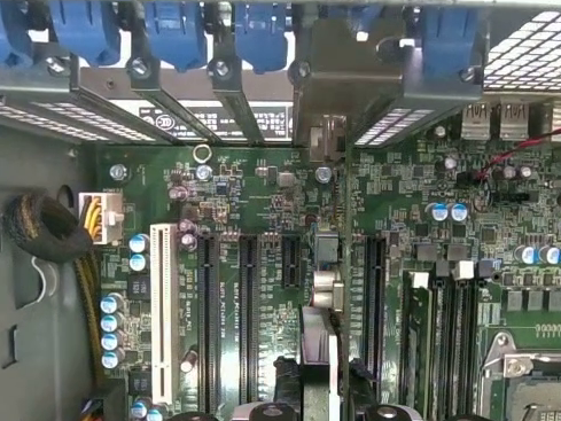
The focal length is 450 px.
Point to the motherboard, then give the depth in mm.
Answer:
(265, 201), 223 mm

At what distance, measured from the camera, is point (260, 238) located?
223mm

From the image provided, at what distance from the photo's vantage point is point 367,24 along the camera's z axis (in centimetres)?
10.6

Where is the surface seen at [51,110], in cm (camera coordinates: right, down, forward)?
(-6.9, -3.0, 14.1)

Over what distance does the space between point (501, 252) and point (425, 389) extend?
79 mm

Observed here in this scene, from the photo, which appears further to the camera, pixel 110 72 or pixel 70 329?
pixel 70 329

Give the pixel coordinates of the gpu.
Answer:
(321, 334)

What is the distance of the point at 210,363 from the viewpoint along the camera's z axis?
22.3cm

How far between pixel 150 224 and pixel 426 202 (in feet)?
0.445

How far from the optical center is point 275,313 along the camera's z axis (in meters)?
0.223

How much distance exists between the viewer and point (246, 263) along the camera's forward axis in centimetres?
22.1

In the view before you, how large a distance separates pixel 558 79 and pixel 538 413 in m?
0.165

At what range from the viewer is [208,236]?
0.214m

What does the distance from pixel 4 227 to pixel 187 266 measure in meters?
0.082

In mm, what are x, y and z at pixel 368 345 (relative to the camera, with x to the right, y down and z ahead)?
(44, 68, 220)

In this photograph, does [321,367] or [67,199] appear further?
[67,199]

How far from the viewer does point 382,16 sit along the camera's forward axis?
0.108 metres

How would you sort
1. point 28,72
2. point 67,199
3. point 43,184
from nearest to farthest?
1. point 28,72
2. point 43,184
3. point 67,199

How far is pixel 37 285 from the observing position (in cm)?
18.4
